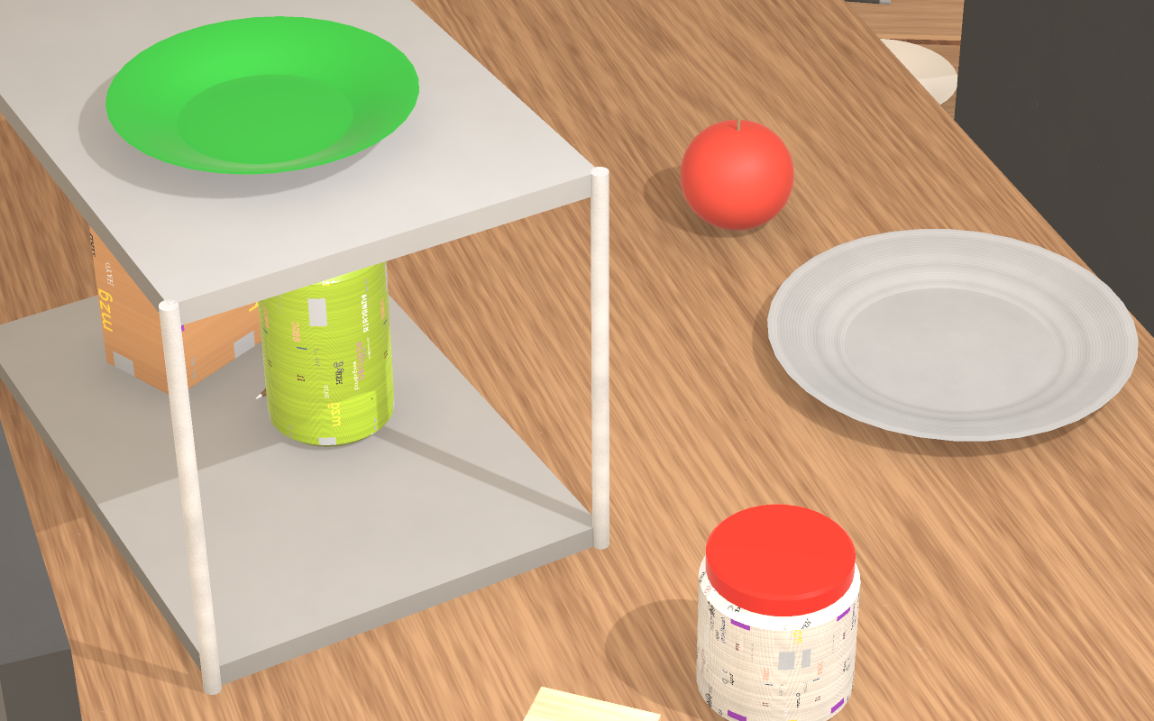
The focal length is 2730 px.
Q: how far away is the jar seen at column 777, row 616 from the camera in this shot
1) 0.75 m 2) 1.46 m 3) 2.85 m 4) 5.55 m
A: 2
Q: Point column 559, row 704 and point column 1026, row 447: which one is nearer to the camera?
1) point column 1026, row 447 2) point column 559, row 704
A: 2
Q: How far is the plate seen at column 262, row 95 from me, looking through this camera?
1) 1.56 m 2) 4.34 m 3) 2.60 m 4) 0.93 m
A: 1
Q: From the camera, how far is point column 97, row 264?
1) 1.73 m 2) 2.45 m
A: 1
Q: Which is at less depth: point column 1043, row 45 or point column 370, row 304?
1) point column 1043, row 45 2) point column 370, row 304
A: 2
